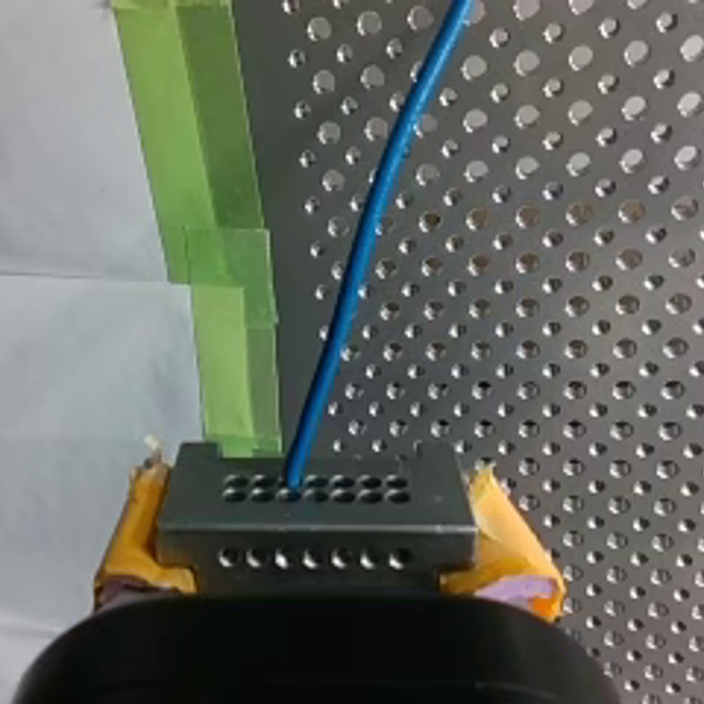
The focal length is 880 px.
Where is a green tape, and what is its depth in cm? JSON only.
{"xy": [180, 48], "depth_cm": 36.8}
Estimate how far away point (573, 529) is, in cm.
42.6
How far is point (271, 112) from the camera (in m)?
0.37
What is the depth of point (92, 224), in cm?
41.3
